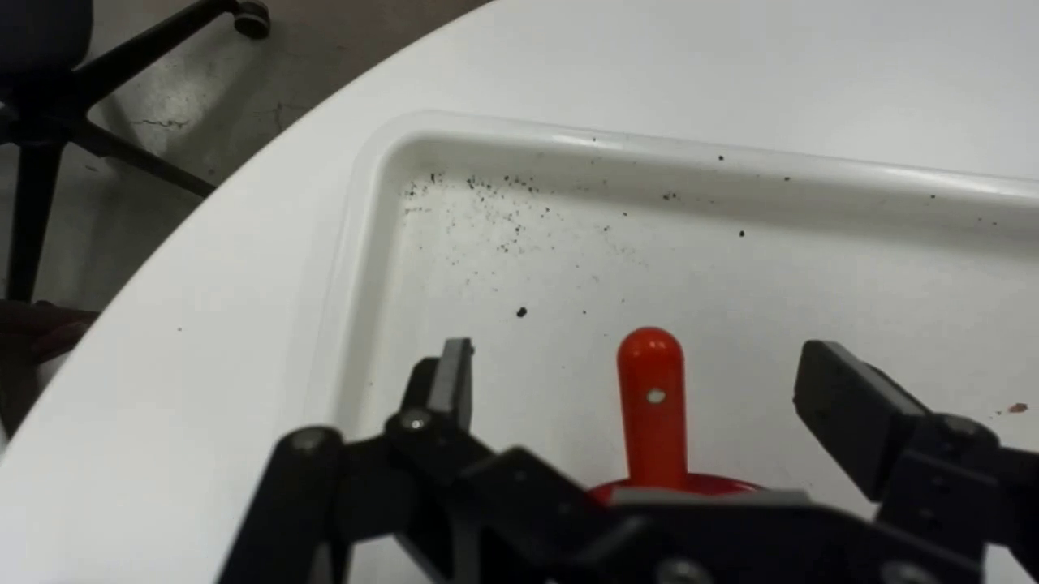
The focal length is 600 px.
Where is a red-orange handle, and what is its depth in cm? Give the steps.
Location: (651, 370)
Endpoints: (621, 410), (685, 407)
Span in the image = √((685 − 621)² + (410 − 407)²) = 64 px
True span ≈ 1.7 cm
Distance from the camera = focal length × true span / span in the image = 600 × 1.7 / 64 = 15.9 cm
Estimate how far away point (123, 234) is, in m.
1.10
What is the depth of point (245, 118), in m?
1.13
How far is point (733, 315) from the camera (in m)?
0.25
